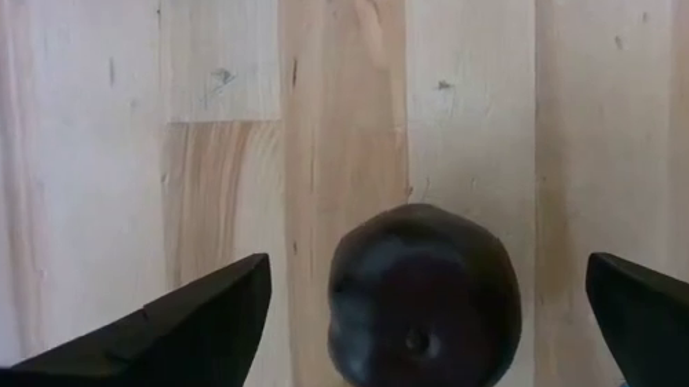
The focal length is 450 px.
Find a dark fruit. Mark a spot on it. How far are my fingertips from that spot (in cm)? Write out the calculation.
Where the fingertips would meet: at (432, 269), depth ≈ 11.0 cm
Dark fruit: at (425, 325), depth ≈ 10.8 cm
Ahead = object depth - fingertip depth = 10.8 - 11.0 = -0.2 cm
Right of the fingertips ≈ -0.2 cm
Down from the fingertips ≈ 1.3 cm
Distance = √(ahead² + right² + down²) = √((-0.2)² + (-0.2)² + 1.3²) = 1.3 cm
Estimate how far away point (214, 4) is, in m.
0.150
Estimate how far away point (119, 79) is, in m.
0.153
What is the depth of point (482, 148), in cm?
15.2
